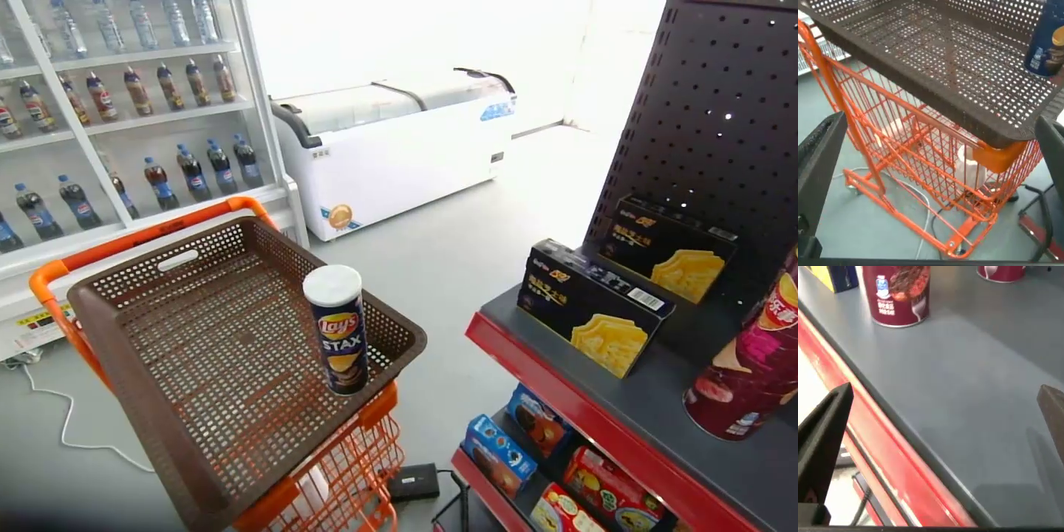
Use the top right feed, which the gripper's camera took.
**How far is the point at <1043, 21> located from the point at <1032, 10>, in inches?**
Roughly 6.0 in.

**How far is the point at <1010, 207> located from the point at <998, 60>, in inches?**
Roughly 29.8 in.

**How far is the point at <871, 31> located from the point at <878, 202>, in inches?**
Roughly 28.6 in.

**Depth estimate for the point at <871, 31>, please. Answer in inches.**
Roughly 20.9 in.

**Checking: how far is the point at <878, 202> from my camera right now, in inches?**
Roughly 40.4 in.

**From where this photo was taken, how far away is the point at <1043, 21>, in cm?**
Roughly 37.4 cm.

